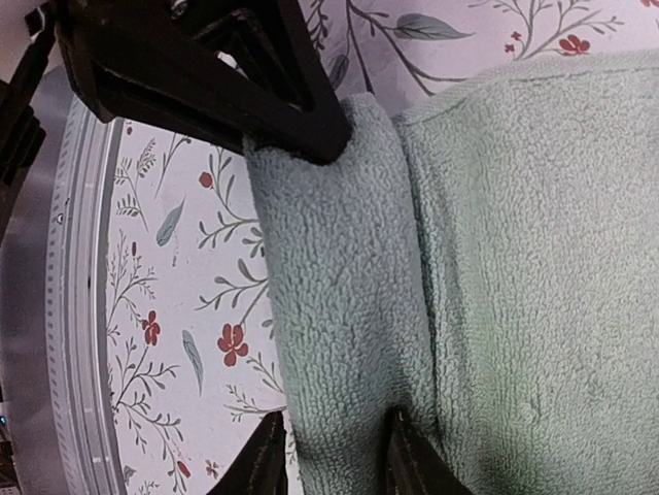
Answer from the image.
> What distance is pixel (457, 43) from the camera at? No need to be exact.
around 11cm
> Find the depth of pixel (411, 124). No need to be exact.
around 11cm
> Is pixel (633, 209) farther from the camera than pixel (528, 19)? (yes/no)
no
> Is pixel (434, 76) or pixel (215, 309) the nearer one?
pixel (434, 76)
> Q: distance between pixel (469, 319) and pixel (411, 124)? No need to be exact.
around 6cm
> So how far away from us is pixel (469, 319) in this picture? No need to be exact.
around 9cm
